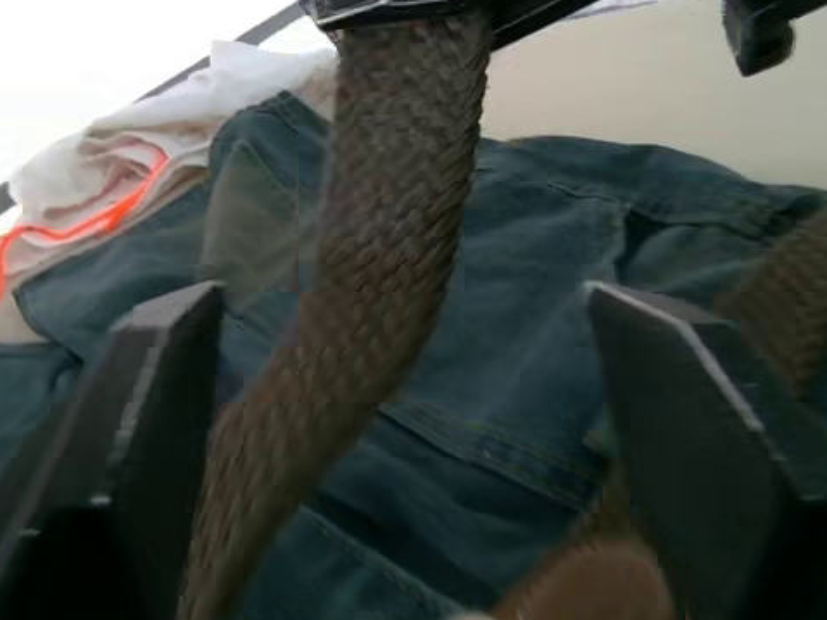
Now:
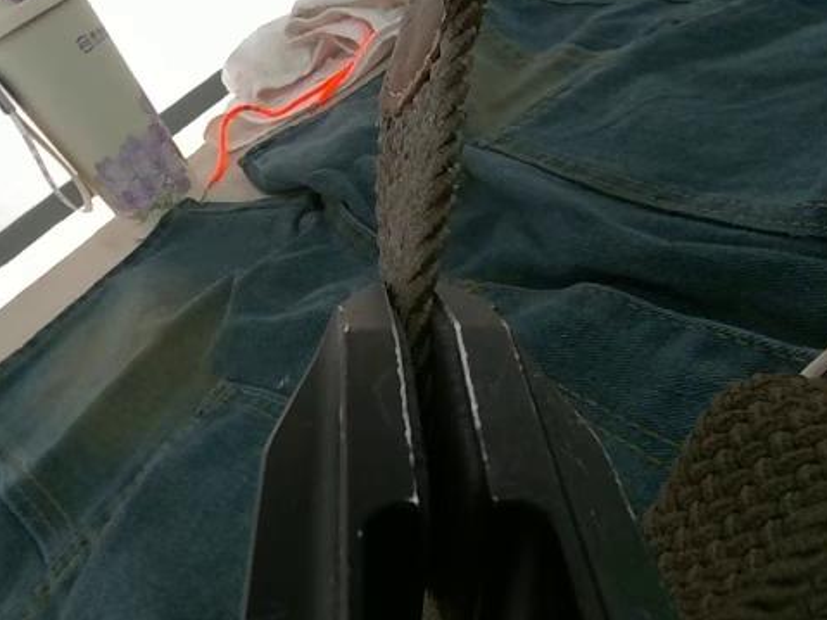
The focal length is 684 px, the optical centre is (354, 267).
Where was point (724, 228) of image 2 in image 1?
[414, 444]
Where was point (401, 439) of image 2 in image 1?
on the gripper
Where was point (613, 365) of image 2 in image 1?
[294, 603]
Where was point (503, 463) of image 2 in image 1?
on the gripper
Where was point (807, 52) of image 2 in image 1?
[509, 250]
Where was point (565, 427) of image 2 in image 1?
on the gripper
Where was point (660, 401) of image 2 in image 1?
out of view
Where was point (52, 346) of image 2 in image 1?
out of view
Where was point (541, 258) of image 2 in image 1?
hidden
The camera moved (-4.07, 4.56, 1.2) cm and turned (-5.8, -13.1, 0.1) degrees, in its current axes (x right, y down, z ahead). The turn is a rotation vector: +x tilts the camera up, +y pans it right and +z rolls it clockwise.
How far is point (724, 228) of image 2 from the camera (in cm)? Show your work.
Match in image 1: (414, 444)
Lens distortion: small
Corrected for the turn = (414, 444) rotated by (5.8, 13.1, -0.1) degrees = (575, 378)
Shift in y = 378 - 228 = 150 px
Pixels from centre = 378 - 267 = 111 px
Depth = (focal length * move down - pixels from centre * move ahead) / shift = (684 * 4.56 - 111 * 1.2) / 150 = (3119.04 - 133.2) / 150 = 2985.84 / 150 = 19.9 cm
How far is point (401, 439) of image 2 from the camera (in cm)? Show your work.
Match in image 1: it moves with the camera, so can't triangulate
Depth by eye ~ 6.3 cm
